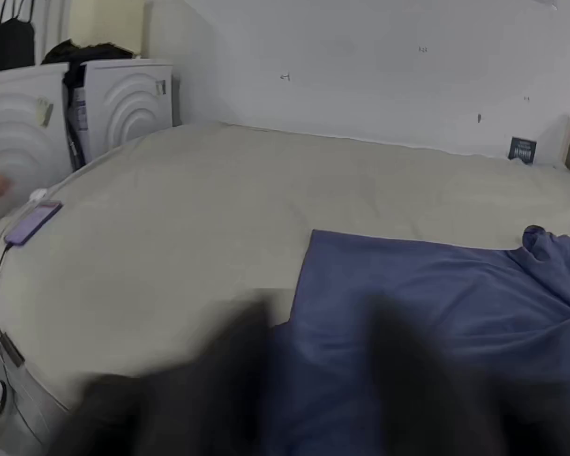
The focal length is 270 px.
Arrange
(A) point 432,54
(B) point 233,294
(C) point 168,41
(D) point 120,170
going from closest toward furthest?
(B) point 233,294, (D) point 120,170, (A) point 432,54, (C) point 168,41

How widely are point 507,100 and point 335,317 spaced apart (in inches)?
54.34

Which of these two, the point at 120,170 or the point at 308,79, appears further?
the point at 308,79

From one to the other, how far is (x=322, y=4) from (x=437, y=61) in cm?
60.0

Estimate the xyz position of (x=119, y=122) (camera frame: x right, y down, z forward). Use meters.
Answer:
(-0.698, -0.395, 0.913)

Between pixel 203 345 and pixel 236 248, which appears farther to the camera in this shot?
pixel 236 248

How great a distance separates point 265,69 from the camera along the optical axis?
1135 millimetres

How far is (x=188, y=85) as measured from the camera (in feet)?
4.219

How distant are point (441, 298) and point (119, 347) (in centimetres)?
33.6

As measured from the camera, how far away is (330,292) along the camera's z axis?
23.5 centimetres

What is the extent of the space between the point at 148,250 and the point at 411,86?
1.191 metres

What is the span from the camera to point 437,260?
10.32 inches

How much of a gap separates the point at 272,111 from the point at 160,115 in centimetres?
56.7

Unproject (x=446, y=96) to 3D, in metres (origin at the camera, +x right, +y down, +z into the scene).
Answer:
(0.737, -0.585, 0.960)

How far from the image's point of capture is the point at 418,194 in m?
0.541

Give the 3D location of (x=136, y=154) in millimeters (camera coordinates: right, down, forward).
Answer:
(-477, -207, 744)

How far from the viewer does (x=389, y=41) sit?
0.907m

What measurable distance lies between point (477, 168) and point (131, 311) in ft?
3.093

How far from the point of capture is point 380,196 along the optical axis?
535mm

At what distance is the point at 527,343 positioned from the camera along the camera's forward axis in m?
0.139

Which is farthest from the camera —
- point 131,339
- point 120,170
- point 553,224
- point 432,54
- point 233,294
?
point 432,54

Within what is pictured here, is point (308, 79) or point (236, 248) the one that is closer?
point (236, 248)

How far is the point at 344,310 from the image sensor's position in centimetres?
20.9
